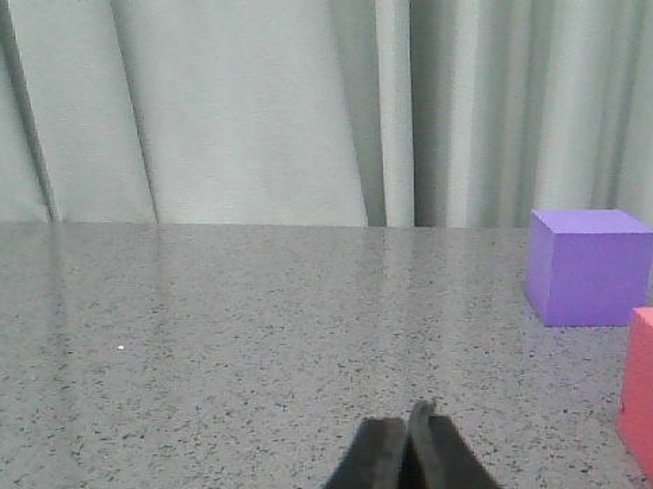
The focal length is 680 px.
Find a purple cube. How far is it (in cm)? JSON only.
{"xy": [587, 254], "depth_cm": 40.5}
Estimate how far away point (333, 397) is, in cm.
33.5
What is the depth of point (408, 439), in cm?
11.2
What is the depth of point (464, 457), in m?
0.103
